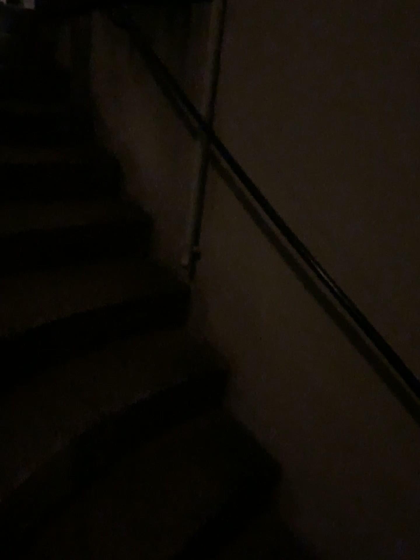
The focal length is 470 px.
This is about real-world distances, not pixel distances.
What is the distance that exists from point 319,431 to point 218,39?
1.24m

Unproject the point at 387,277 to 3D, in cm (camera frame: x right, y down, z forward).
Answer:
(42, 1, 112)

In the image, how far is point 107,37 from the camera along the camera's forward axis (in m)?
2.15

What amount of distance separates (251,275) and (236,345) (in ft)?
0.89

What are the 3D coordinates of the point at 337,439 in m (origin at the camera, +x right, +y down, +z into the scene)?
(0.35, 0.46, 1.30)

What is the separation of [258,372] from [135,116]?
1195 mm

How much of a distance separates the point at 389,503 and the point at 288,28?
1.26 meters

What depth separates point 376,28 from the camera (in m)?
1.07

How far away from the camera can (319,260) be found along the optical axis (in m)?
1.28

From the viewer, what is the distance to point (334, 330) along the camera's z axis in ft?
4.17

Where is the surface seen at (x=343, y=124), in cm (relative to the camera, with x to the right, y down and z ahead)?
(33, -37, 117)

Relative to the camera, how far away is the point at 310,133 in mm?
1255

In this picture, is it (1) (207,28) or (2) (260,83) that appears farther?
(1) (207,28)

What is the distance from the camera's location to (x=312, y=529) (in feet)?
4.60

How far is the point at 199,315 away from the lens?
1818mm

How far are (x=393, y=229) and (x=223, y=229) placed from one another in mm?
667

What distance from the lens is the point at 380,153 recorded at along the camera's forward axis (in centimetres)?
110

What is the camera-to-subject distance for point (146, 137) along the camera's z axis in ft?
6.46

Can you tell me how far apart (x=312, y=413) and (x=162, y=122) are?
1219 mm
